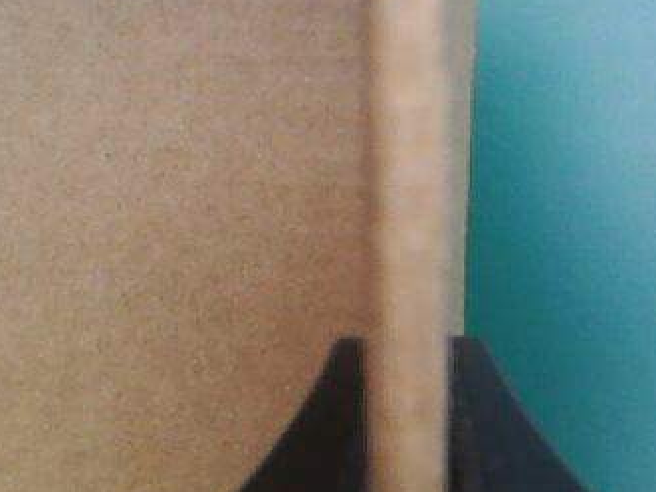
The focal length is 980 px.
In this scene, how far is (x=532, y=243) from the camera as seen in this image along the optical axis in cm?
27.8

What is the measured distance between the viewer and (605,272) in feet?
0.897

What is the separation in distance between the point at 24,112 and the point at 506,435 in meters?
0.106

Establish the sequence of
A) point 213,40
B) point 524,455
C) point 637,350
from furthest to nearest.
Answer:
point 637,350 → point 213,40 → point 524,455

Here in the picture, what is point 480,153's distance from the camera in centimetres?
28.1

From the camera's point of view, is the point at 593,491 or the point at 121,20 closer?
the point at 121,20

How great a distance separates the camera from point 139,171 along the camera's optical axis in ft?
0.543

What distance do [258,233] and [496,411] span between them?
0.238 ft

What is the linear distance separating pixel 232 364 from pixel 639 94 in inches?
6.17

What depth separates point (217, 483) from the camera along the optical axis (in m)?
0.177

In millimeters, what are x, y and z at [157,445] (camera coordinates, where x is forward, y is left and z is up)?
(176, 29, -34)

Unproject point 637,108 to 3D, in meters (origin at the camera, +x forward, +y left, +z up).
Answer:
(0.270, -0.087, 0.039)

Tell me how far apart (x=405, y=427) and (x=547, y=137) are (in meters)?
0.217

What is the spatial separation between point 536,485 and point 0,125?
11.6 centimetres

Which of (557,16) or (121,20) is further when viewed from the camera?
(557,16)

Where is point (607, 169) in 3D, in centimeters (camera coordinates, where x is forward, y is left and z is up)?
(27.2, -7.9, 2.1)

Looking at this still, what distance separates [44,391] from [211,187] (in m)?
0.047

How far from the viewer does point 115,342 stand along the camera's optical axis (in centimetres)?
17.3

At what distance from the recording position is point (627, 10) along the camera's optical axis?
0.885ft

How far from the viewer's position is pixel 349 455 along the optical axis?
9.2cm

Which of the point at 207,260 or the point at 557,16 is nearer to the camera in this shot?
the point at 207,260

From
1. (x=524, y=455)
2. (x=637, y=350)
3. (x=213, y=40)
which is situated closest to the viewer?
(x=524, y=455)

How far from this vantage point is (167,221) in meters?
0.166
